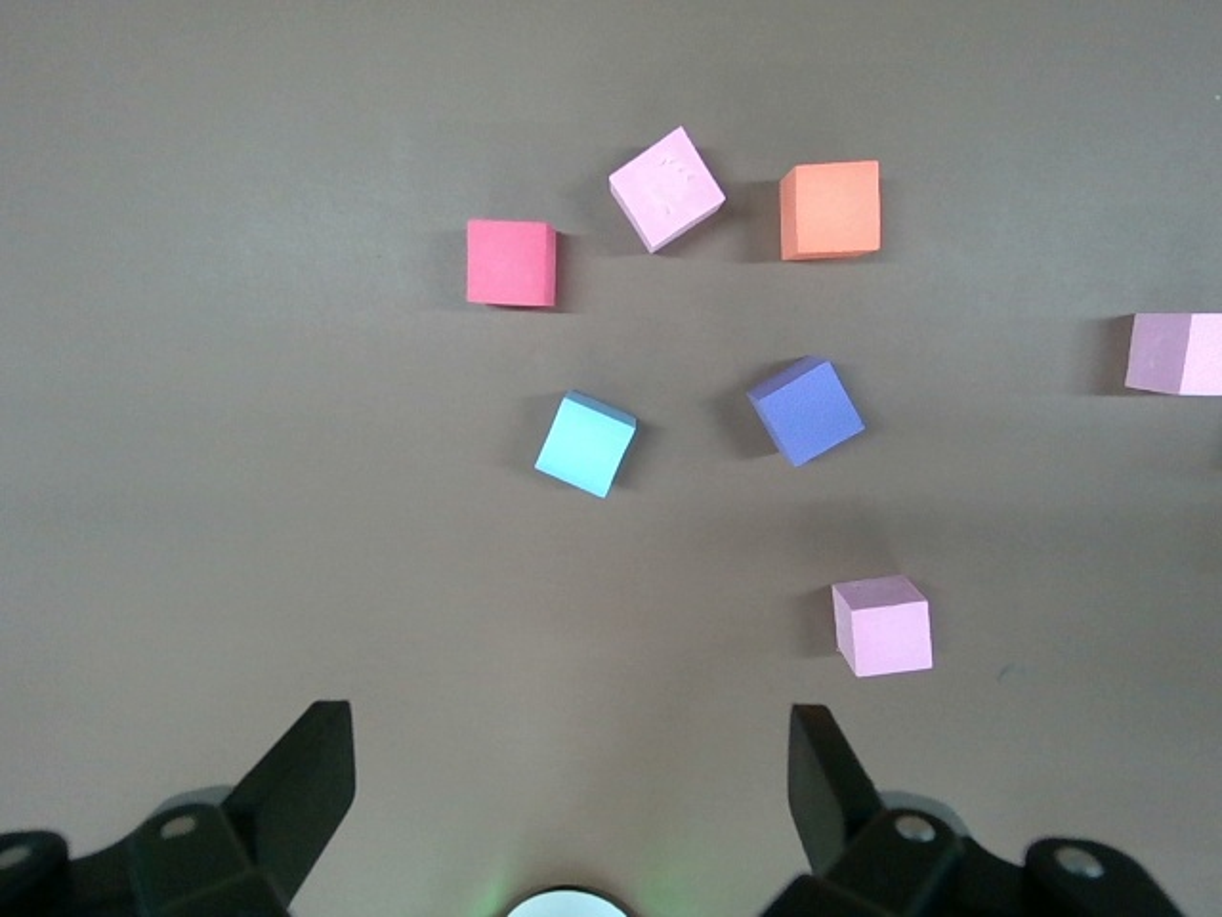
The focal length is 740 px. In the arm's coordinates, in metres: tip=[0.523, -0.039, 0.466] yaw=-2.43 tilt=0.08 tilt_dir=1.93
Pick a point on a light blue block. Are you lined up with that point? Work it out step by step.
Light blue block: pixel (587, 440)
Spot straight below the gripper: (618, 460)
Offset right in the image ≈ -0.023 m
Offset up in the image ≈ 0.016 m
Image right, in the arm's axes = (cos(yaw), sin(yaw)) = (cos(-2.43), sin(-2.43)) = (-0.757, -0.653)
Image up, in the arm's axes = (-sin(yaw), cos(yaw)) = (0.653, -0.757)
Move = offset right * image right + offset up * image up = -0.023 * (-0.757, -0.653) + 0.016 * (0.653, -0.757) = (0.028, 0.003) m
New position = tip + move = (0.523, -0.039) + (0.028, 0.003) = (0.551, -0.036) m
Distance to move = sqrt(0.028^2 + 0.003^2) = 0.028 m
Lined up (within 0.02 m)? 0.028 >= 0.02, so no
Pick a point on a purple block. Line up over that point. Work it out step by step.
Purple block: pixel (804, 405)
Spot straight below the gripper: (618, 460)
Offset right in the image ≈ 0.142 m
Offset up in the image ≈ 0.040 m
Image right, in the arm's axes = (cos(yaw), sin(yaw)) = (cos(-2.43), sin(-2.43)) = (-0.757, -0.653)
Image up, in the arm's axes = (-sin(yaw), cos(yaw)) = (0.653, -0.757)
Move = offset right * image right + offset up * image up = 0.142 * (-0.757, -0.653) + 0.040 * (0.653, -0.757) = (-0.081, -0.123) m
New position = tip + move = (0.523, -0.039) + (-0.081, -0.123) = (0.442, -0.162) m
Distance to move = sqrt((-0.081)^2 + (-0.123)^2) = 0.147 m
Lined up before the move (within 0.02 m)? 0.147 >= 0.02, so no
